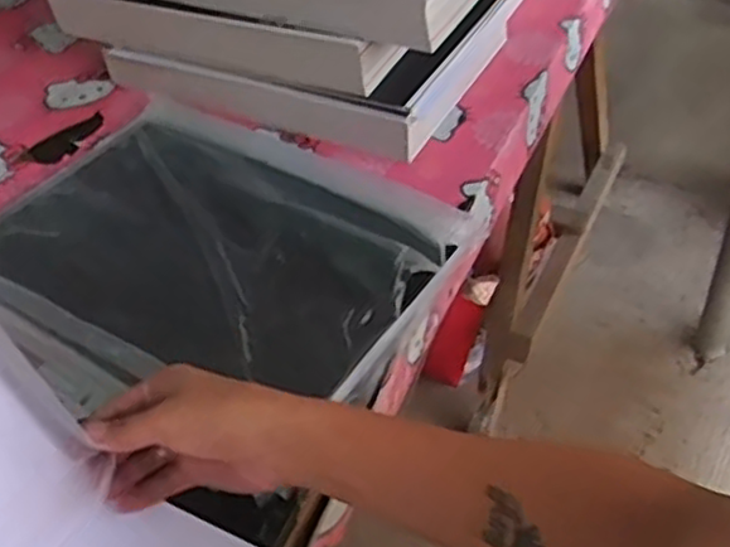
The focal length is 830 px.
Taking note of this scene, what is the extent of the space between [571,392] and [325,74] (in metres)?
1.130

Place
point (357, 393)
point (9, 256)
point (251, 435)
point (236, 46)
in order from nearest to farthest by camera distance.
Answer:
point (251, 435), point (357, 393), point (9, 256), point (236, 46)

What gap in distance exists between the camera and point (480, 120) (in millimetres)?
868

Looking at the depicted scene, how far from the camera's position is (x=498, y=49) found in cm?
96.3

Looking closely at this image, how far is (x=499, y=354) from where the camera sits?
61.55 inches

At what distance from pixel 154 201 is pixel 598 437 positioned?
3.960ft

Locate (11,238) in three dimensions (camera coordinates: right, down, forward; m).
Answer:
(-0.311, -0.031, 0.736)

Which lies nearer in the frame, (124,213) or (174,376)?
(174,376)

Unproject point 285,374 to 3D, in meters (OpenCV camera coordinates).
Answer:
(-0.059, 0.075, 0.620)

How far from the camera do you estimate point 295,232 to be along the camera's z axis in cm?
70.8

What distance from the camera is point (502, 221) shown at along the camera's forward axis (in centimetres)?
145.6

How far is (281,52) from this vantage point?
82.2 centimetres

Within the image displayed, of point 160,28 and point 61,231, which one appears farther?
point 160,28

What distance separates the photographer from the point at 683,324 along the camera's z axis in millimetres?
1888

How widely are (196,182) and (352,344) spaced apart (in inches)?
9.74

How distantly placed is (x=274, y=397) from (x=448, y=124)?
0.471m

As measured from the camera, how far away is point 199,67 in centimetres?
88.5

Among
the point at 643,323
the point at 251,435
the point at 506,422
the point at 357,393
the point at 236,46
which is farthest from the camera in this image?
the point at 643,323

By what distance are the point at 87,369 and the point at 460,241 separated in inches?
12.46

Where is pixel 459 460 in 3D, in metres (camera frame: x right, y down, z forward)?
(0.052, 0.102, 0.458)

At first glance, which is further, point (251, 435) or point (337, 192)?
point (337, 192)

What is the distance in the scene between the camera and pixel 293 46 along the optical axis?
80.9cm

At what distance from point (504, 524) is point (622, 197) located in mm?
1910
